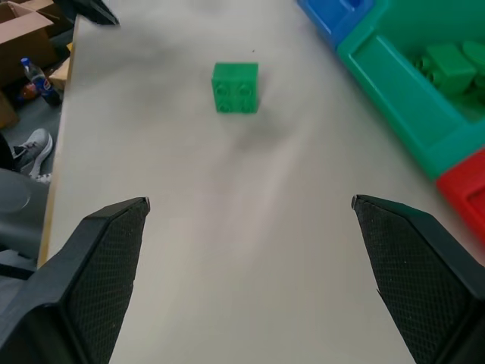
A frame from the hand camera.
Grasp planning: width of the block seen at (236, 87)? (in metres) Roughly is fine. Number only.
0.03
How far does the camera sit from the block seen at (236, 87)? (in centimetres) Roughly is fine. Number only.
21
